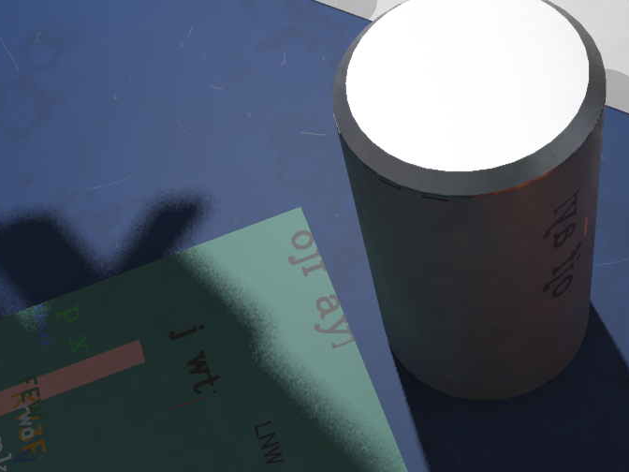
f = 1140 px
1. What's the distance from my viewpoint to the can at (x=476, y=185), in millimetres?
263mm
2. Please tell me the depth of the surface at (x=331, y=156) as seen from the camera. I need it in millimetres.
424mm
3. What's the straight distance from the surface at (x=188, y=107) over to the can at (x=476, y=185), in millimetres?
209mm
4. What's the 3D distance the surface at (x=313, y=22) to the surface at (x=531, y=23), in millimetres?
190mm
